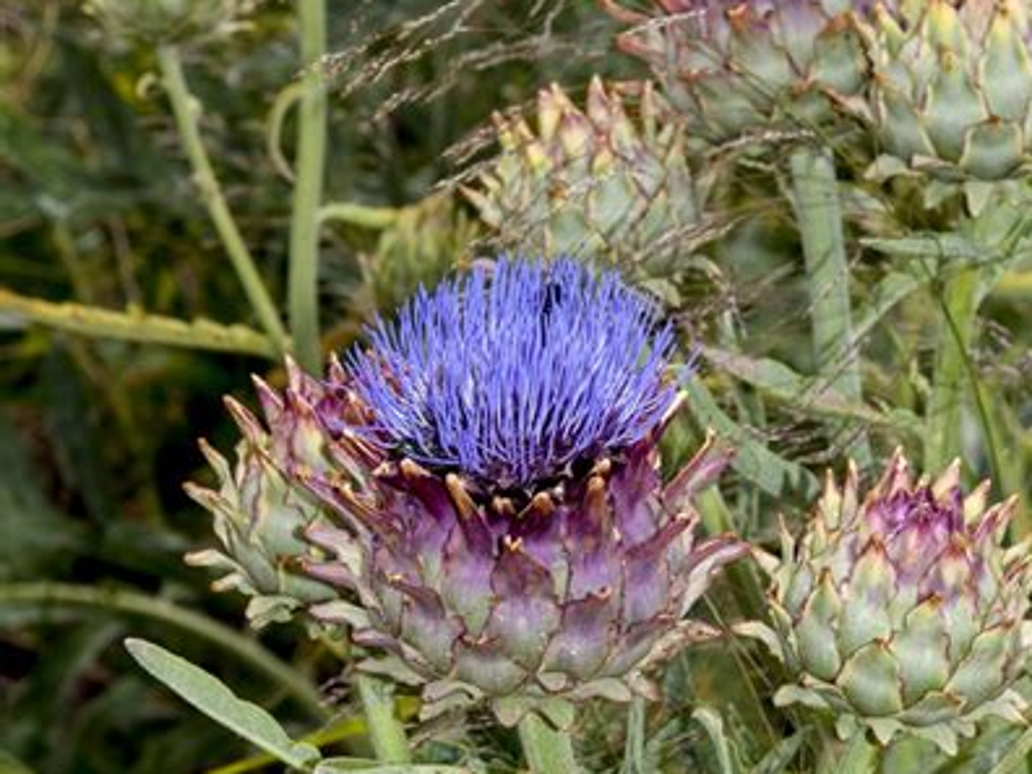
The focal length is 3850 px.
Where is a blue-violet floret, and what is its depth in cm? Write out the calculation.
Position in the image: (517, 373)
Edge pixels: (355, 389), (671, 353)
Size in pixels = √((671 − 355)² + (389 − 353)²) = 318 px
True size ≈ 5.0 cm
Depth = focal length × true size ÷ size in pixels = 3850 × 5.0 ÷ 318 = 60.5 cm
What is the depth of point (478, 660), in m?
0.584
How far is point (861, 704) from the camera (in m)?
0.591
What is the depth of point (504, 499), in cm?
58.9
